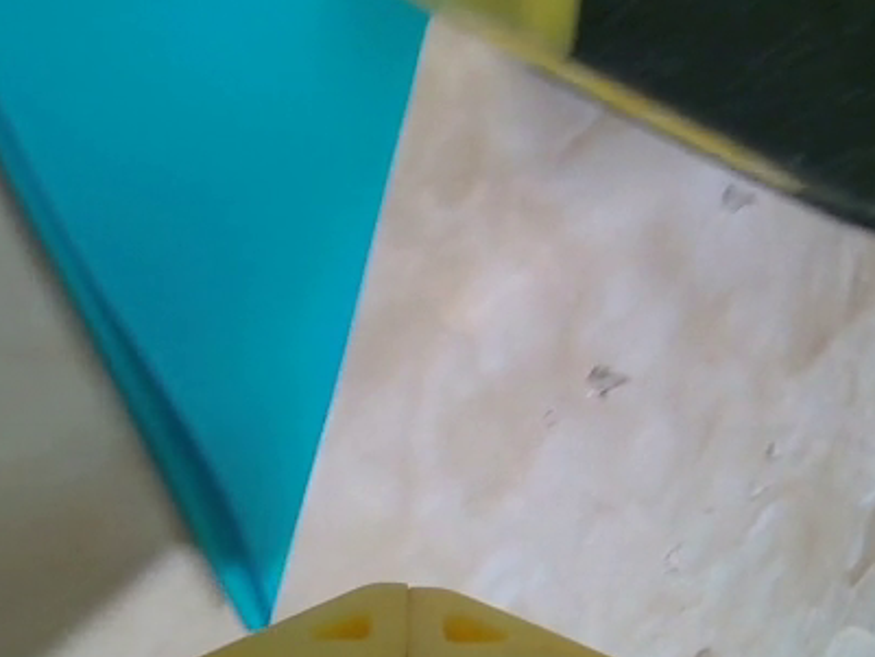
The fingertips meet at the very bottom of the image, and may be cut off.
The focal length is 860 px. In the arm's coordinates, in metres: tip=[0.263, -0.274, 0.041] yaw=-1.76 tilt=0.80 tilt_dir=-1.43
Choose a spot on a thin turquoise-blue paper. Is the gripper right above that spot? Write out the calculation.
Thin turquoise-blue paper: pixel (186, 86)
Going straight down, the gripper lands at: (270, 549)
Gap right in the picture ≈ -0.008 m
Gap up in the picture ≈ 0.058 m
Picture right, in the arm's axes = (cos(yaw), sin(yaw)) = (cos(-1.76), sin(-1.76)) = (-0.188, -0.982)
Picture up, in the arm's axes = (-sin(yaw), cos(yaw)) = (0.982, -0.188)
Move = gap right × picture right + gap up × picture up = -0.008 × (-0.188, -0.982) + 0.058 × (0.982, -0.188) = (0.058, -0.003) m
Target = tip + move = (0.263, -0.274) + (0.058, -0.003) = (0.321, -0.277) m
Length of the move = √(0.058² + (-0.003)²) = 0.058 m
Lined up (within 0.02 m)? 0.058 ≥ 0.02, so no
